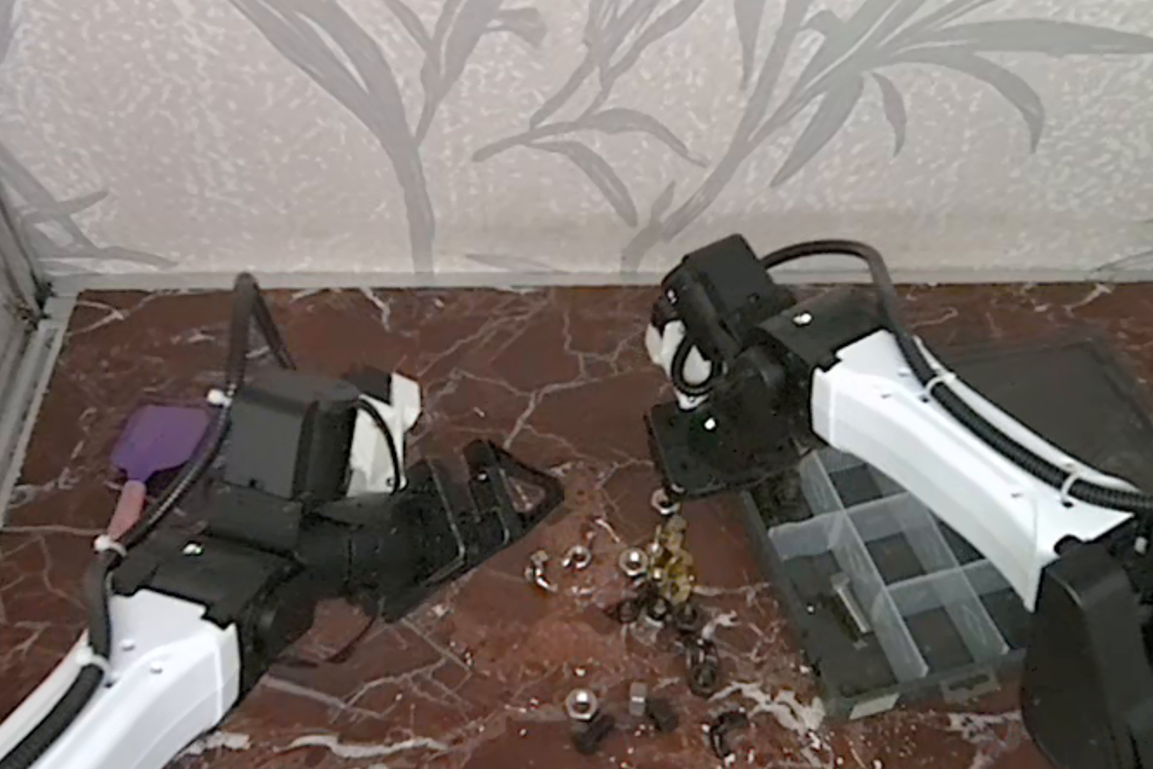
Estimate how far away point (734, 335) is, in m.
0.785
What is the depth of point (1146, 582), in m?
0.632
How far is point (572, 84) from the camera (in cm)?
111.9
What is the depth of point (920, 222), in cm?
124.6
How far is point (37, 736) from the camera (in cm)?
50.3
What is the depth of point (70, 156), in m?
1.167
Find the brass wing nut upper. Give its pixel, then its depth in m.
(677, 572), 1.024 m
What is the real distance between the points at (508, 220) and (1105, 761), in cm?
79.3
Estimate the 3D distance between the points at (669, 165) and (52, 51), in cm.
54.7
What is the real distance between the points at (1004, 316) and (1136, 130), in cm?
20.3
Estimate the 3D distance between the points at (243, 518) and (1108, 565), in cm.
41.7
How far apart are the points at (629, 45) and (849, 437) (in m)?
0.511
